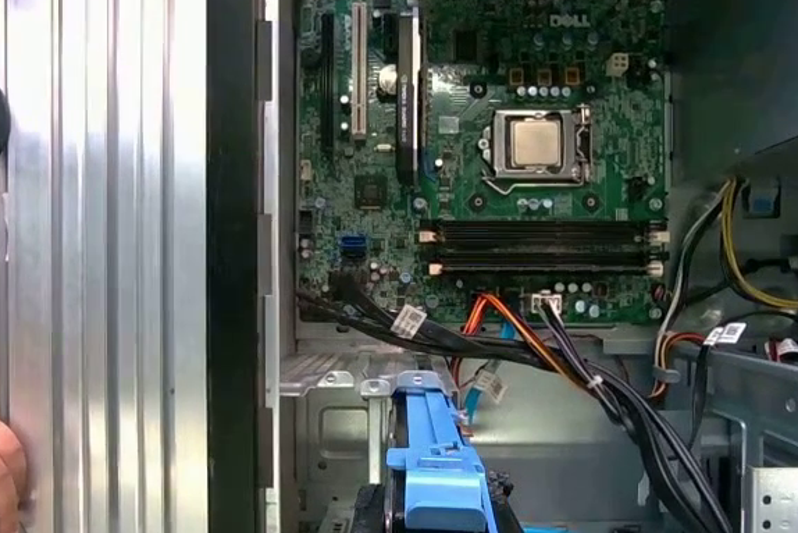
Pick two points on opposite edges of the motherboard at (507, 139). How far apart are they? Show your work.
Actual size: about 24.4 cm
Edge pixels: (299, 139), (665, 139)
Size in the image = 665 - 299 = 366 px
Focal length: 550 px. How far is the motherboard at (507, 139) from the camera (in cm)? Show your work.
Distance = focal length * actual size / size in the image = 550 * 24.4 / 366 = 36.7 cm
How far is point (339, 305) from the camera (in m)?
0.34
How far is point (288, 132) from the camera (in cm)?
34.6
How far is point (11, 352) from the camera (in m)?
0.39
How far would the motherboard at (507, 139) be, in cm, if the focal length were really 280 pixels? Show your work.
Distance = focal length * actual size / size in the image = 280 * 24.4 / 366 = 18.7 cm
